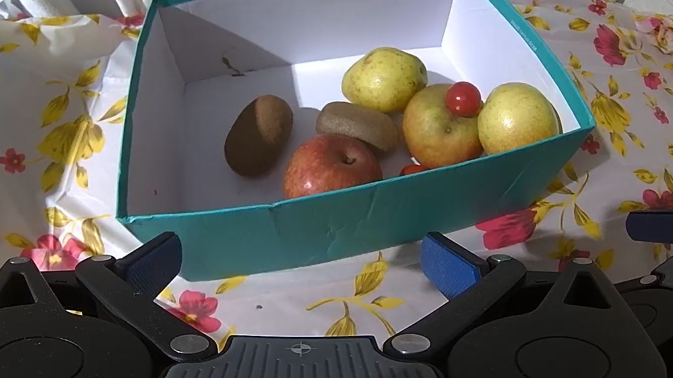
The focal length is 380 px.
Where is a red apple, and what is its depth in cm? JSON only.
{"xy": [327, 163], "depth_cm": 23.8}
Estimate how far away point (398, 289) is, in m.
0.241
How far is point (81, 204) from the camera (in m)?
0.292
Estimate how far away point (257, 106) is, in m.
0.294
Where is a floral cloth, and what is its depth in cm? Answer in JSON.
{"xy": [12, 106], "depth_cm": 31.0}
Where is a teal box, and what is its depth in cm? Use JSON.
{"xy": [219, 45], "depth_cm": 33.9}
